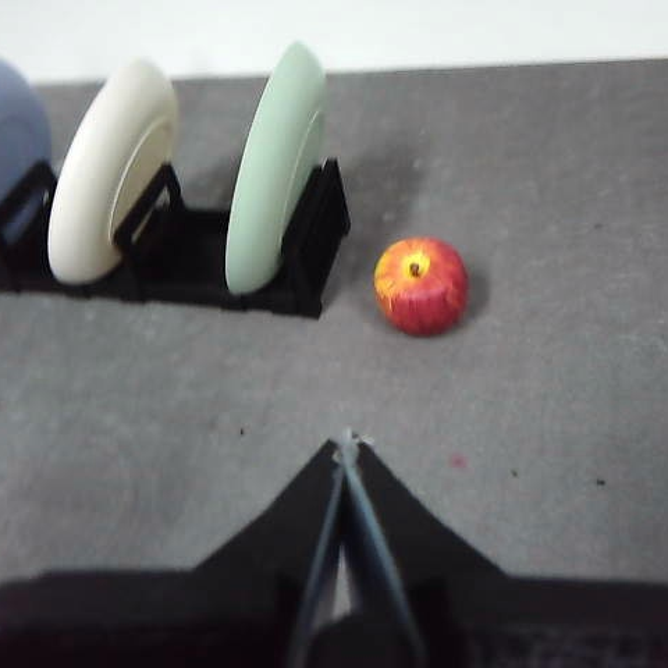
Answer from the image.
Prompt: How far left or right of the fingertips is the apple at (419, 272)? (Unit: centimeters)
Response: Just about 5.0 centimeters to the right.

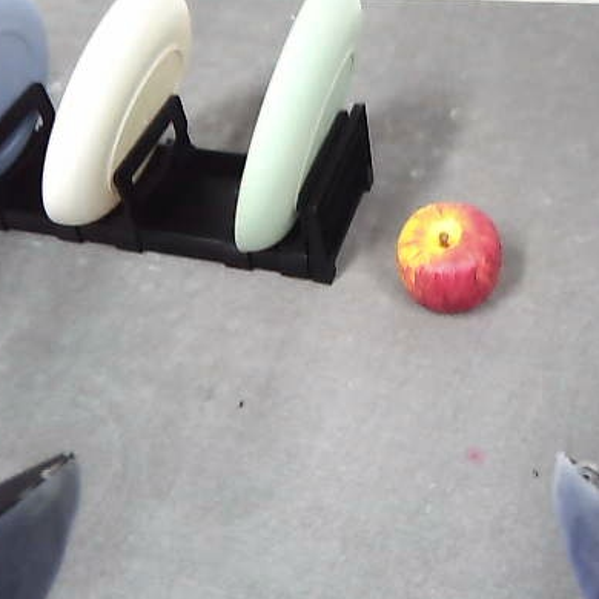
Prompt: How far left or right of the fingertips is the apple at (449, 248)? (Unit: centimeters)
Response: Just about 7.6 centimeters to the right.

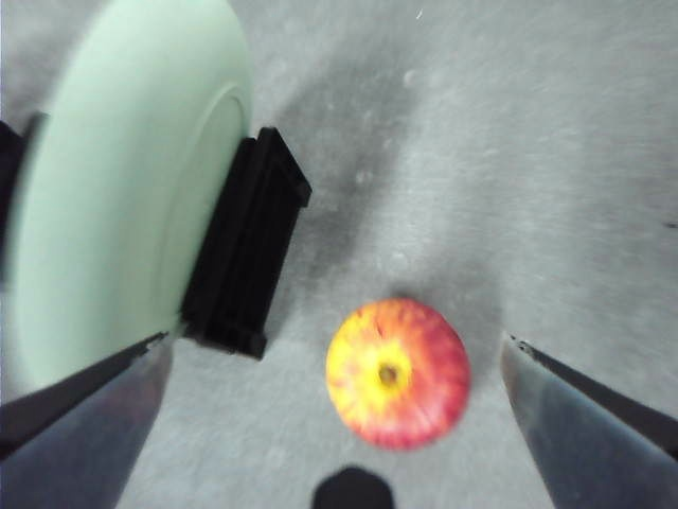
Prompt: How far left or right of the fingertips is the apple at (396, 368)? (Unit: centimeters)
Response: Just about 2.3 centimeters to the right.

